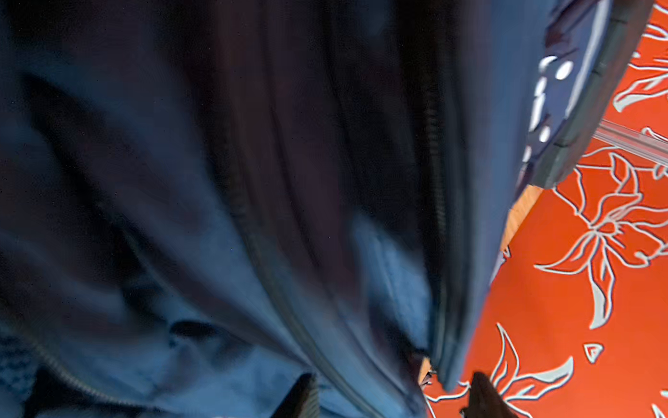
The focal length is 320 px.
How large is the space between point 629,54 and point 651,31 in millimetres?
164

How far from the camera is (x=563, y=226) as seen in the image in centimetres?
71.5

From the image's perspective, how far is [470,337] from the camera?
101mm

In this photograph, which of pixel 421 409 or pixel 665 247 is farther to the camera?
pixel 665 247

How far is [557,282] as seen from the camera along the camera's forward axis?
69.6 cm

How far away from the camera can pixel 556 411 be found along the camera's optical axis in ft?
2.099

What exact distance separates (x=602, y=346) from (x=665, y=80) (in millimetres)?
517

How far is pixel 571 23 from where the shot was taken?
202 millimetres

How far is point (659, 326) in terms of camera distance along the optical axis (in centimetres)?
56.4

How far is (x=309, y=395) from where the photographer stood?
9.0 centimetres

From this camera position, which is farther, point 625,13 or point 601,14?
point 625,13

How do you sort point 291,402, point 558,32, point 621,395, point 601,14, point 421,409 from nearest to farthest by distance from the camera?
1. point 291,402
2. point 421,409
3. point 558,32
4. point 601,14
5. point 621,395

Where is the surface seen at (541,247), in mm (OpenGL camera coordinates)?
(523, -90, -735)

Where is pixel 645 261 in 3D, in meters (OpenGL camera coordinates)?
(0.687, -0.109, -0.602)

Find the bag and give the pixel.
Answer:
[222,178]

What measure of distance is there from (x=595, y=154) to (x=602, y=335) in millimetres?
404

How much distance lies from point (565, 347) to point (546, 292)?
117mm

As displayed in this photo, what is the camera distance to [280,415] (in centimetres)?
8.1
